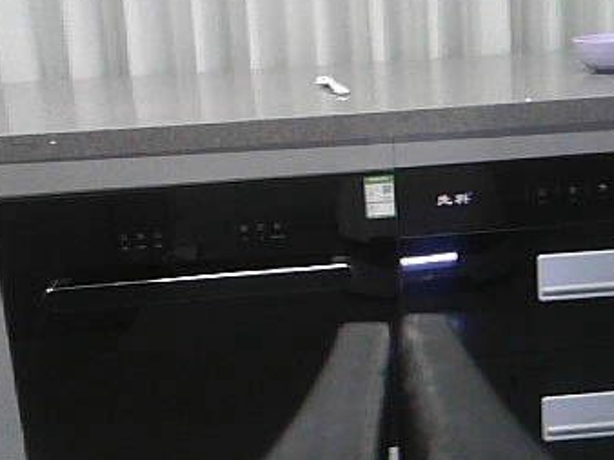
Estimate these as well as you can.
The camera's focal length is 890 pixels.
> What depth would a depth sensor at the camera report for the spot at [505, 393]? Roughly is fine.
Estimated at 1.4 m.
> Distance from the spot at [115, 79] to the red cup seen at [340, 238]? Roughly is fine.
This image doesn't seem to have a red cup in it.
> Range to the spot at [534, 37]? Roughly is fine.
I'd estimate 1.9 m.
